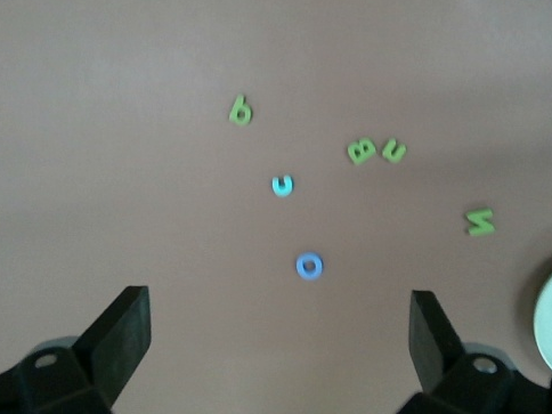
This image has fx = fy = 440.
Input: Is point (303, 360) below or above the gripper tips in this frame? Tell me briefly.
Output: In the frame, point (303, 360) is below the gripper tips.
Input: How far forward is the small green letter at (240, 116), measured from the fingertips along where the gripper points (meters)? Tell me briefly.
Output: About 0.392 metres along the axis.
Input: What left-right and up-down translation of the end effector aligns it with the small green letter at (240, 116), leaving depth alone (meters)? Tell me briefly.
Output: I'd say 0.075 metres to the left and 0.063 metres up.
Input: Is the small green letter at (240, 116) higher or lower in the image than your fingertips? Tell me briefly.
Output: The small green letter at (240, 116) is higher in the image.
